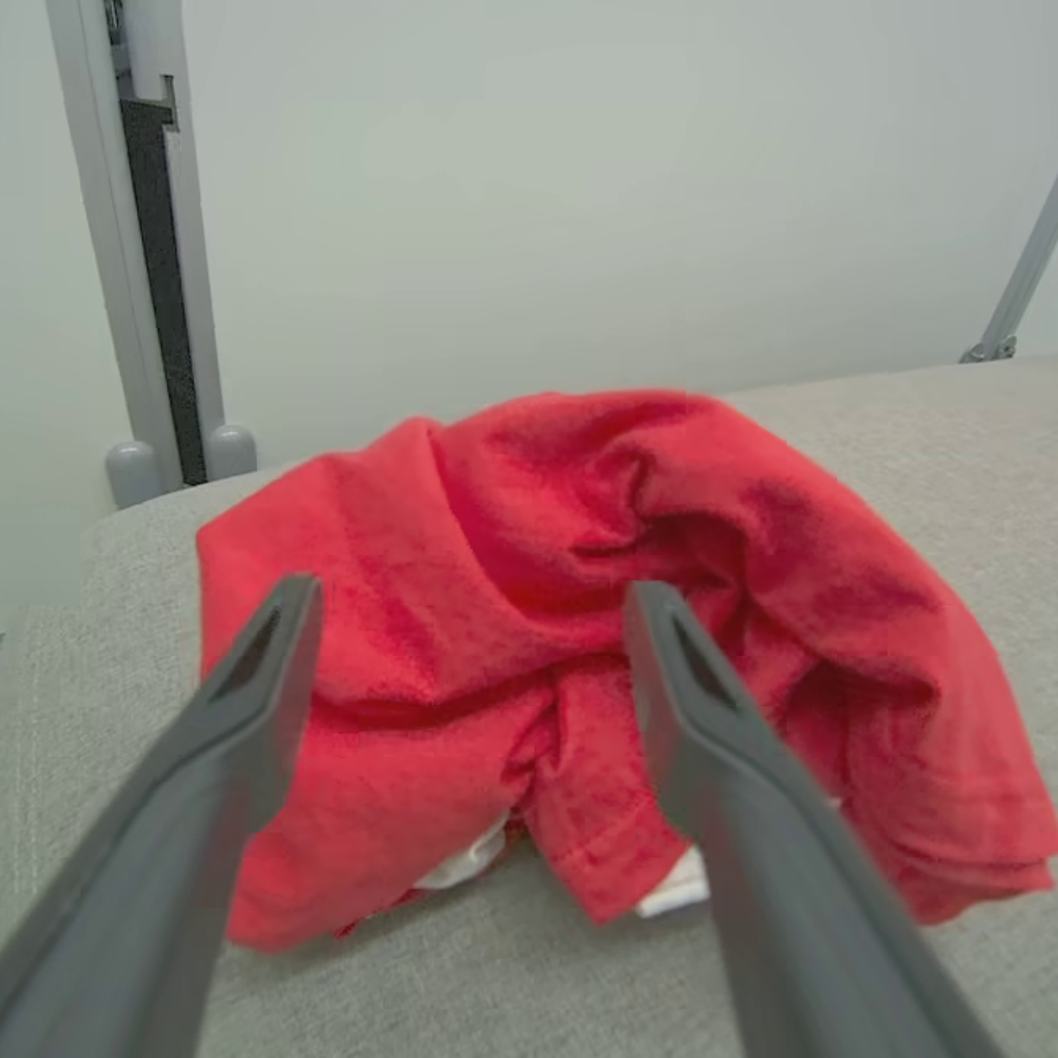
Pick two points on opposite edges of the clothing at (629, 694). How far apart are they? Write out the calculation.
Real size ≈ 11.6 cm
Edges: (616, 391), (639, 914)
Size in the image = √((639 − 616)² + (914 − 391)²) = 524 px
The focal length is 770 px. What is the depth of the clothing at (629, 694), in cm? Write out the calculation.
Distance = focal length × real size / size in the image = 770 × 11.6 / 524 = 17.0 cm
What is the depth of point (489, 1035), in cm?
17.9
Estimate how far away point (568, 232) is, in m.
0.67
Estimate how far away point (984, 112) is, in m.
0.80
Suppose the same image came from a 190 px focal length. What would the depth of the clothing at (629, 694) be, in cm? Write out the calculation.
Distance = focal length × real size / size in the image = 190 × 11.6 / 524 = 4.2 cm
